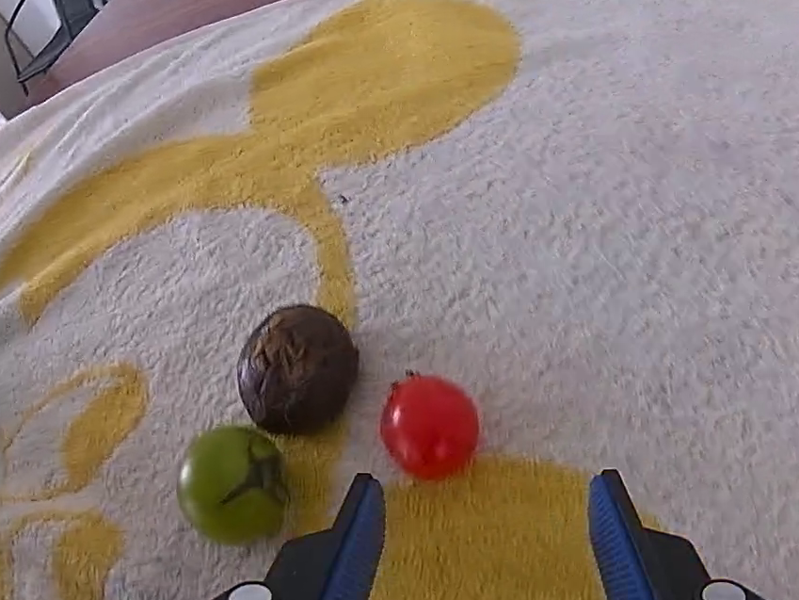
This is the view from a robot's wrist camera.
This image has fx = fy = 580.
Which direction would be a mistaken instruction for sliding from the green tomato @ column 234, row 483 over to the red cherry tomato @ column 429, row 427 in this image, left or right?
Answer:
Left.
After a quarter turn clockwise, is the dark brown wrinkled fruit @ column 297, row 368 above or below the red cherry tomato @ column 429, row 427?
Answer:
Above.
